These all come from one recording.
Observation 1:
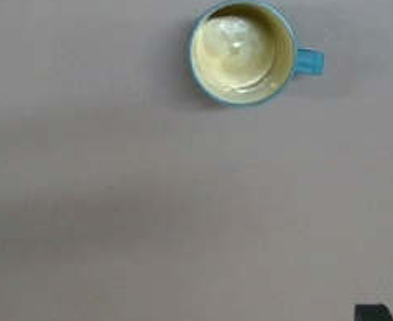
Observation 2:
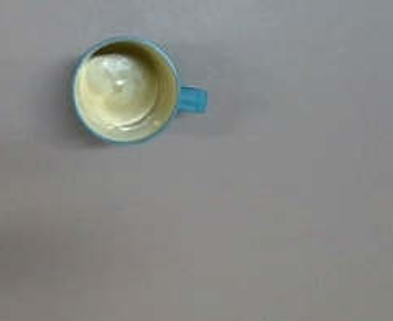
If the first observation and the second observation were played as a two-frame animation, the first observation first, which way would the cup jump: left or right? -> Left.
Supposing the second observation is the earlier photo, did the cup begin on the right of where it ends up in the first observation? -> No.
